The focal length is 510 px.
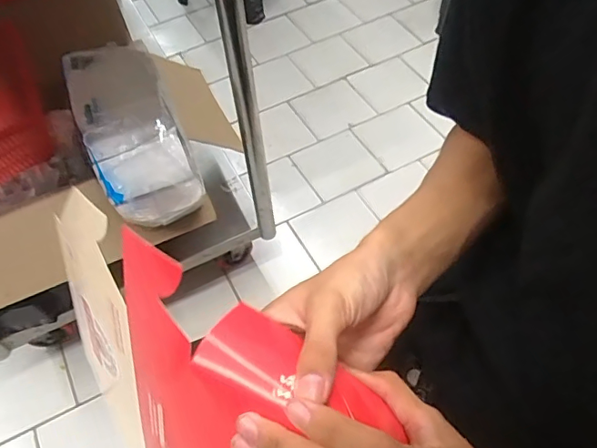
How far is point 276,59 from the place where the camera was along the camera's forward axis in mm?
1674

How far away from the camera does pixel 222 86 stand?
161.7 centimetres

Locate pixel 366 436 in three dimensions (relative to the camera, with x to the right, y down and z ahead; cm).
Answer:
(2.9, 9.2, 21.9)

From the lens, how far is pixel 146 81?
91.1 cm

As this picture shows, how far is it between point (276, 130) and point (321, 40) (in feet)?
1.453

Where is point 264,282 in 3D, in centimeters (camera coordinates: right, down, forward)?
(-8.2, 14.2, 122.0)

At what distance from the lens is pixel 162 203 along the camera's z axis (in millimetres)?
816

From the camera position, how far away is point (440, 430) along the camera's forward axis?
11.04 inches

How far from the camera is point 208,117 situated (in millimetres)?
1202

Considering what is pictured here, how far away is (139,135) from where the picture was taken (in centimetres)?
80.4

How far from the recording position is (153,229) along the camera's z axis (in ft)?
2.860

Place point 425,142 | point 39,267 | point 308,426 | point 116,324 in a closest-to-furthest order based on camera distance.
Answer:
point 308,426, point 116,324, point 39,267, point 425,142

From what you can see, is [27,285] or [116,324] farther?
[27,285]

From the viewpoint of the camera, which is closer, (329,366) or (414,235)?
(329,366)

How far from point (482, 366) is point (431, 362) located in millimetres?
51

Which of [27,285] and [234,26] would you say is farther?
[27,285]

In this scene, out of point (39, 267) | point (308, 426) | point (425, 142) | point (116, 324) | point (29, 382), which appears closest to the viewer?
point (308, 426)

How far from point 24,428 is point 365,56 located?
4.561ft

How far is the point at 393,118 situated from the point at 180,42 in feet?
2.505

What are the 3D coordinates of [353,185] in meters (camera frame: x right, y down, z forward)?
(0.144, -0.100, 1.345)

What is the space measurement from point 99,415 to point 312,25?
54.34 inches

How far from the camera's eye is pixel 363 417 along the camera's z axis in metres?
0.316

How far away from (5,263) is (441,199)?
74.0 centimetres
